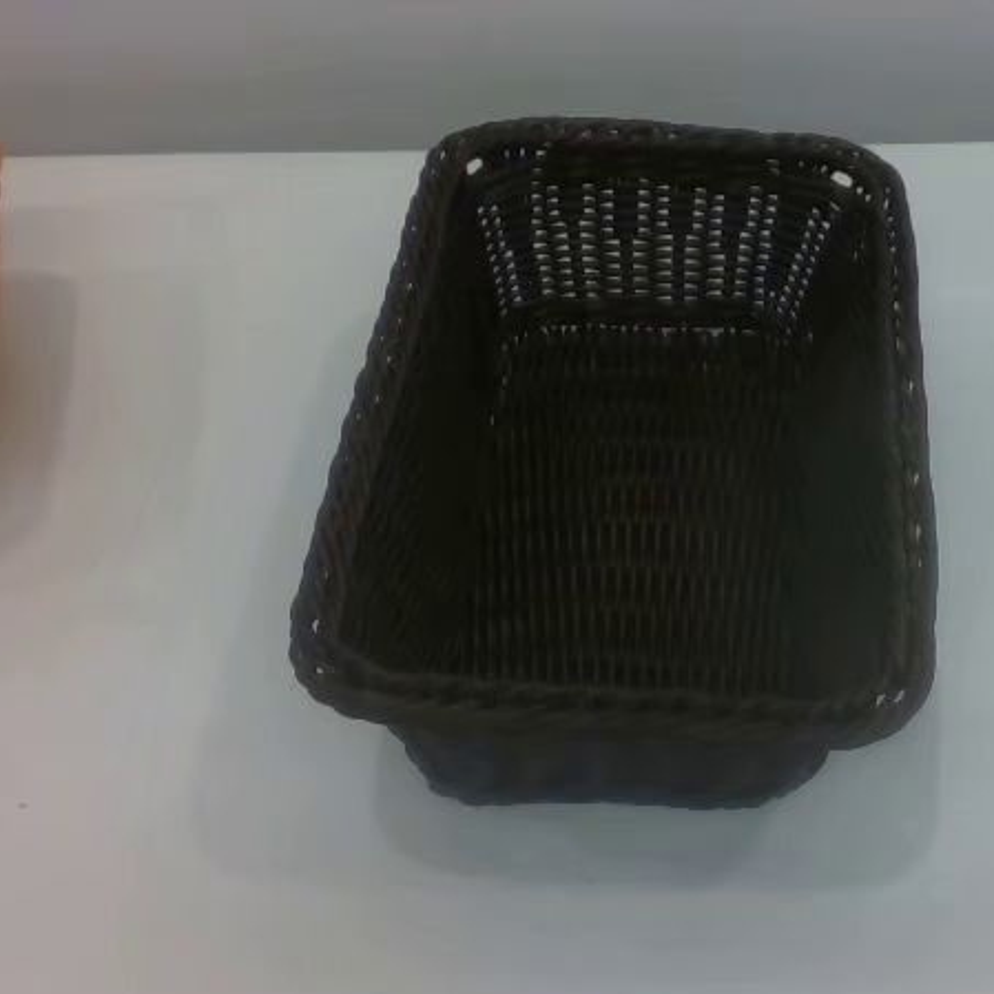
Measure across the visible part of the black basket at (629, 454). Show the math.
Actual size ≈ 20.1 cm
Edges: (334, 456), (931, 473)
Apparent size = √((931 - 334)² + (473 - 456)²) = 597 px
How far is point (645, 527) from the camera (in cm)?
54.5
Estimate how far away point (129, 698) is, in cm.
51.2
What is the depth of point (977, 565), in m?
0.551
